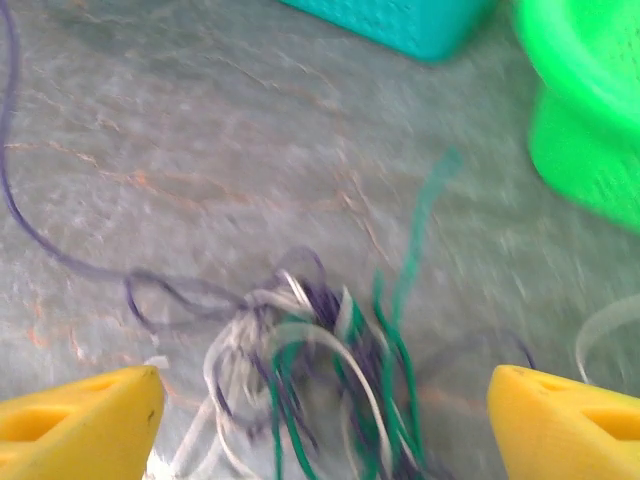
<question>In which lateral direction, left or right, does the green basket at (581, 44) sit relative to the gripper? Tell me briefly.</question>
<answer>Hmm, right.</answer>
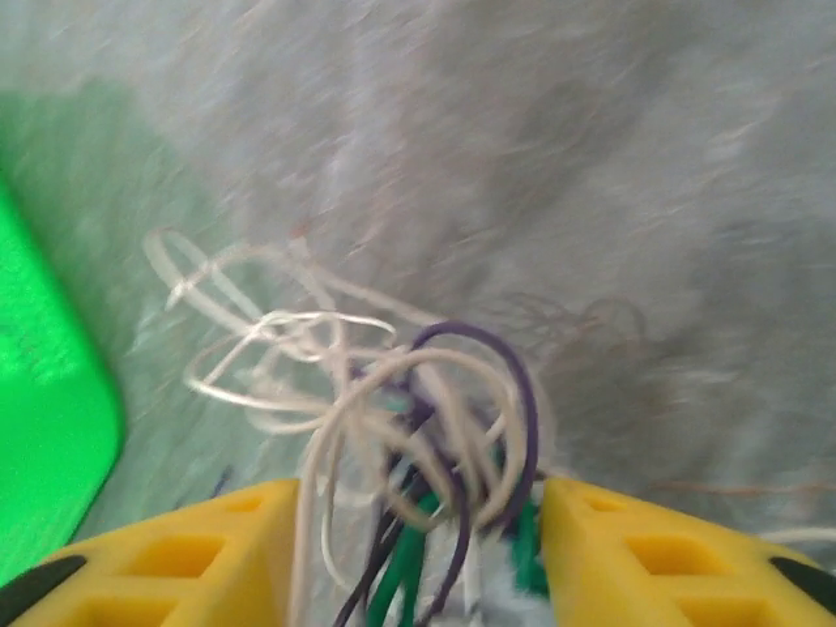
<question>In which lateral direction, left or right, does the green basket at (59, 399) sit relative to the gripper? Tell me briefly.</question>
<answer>Hmm, left.</answer>
